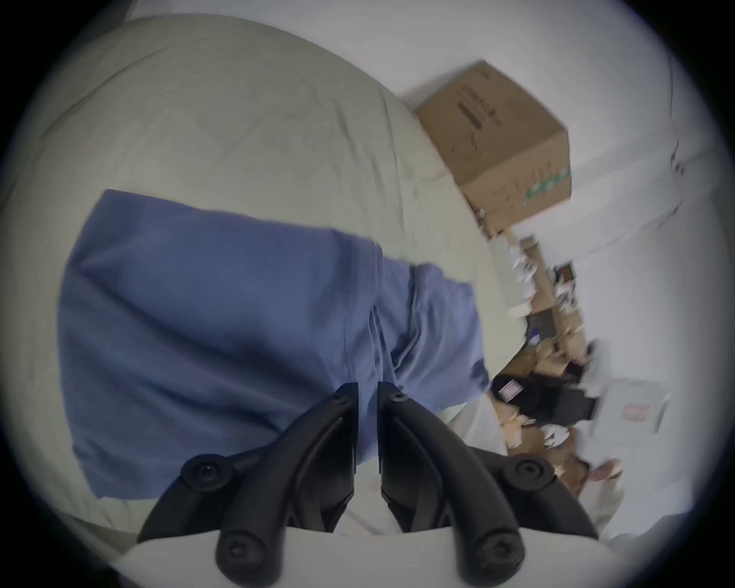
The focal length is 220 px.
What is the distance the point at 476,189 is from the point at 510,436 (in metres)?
1.538

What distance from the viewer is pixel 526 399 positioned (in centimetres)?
17.4

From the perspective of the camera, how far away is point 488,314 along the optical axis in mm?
454

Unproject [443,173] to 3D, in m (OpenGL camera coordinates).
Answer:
(0.238, 0.383, -0.593)

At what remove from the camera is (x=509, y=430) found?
1.049 meters

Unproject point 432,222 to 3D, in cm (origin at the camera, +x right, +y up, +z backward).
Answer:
(11.3, 12.8, -36.2)

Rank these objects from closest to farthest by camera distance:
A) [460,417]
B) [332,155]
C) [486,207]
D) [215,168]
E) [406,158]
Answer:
[215,168] < [332,155] < [460,417] < [406,158] < [486,207]

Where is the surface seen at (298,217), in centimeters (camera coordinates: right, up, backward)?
(-5.9, 6.5, -17.0)

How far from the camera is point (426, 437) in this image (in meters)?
0.060

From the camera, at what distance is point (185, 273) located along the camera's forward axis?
9.7 centimetres

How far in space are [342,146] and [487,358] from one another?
0.448 metres

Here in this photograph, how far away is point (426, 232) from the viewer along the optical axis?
0.333 meters

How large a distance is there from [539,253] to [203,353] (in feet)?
6.262

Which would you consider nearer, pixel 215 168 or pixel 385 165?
pixel 215 168

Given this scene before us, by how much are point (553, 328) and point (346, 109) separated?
2.586 meters

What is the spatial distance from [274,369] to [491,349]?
0.445m

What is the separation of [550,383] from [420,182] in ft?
1.323

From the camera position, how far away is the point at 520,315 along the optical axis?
75.0 cm

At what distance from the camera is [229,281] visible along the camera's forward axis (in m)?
0.114

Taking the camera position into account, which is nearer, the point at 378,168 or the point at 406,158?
the point at 378,168

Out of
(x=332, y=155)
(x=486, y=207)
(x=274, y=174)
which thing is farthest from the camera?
(x=486, y=207)

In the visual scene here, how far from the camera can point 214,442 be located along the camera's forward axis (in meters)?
0.083

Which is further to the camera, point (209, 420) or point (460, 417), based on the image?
point (460, 417)
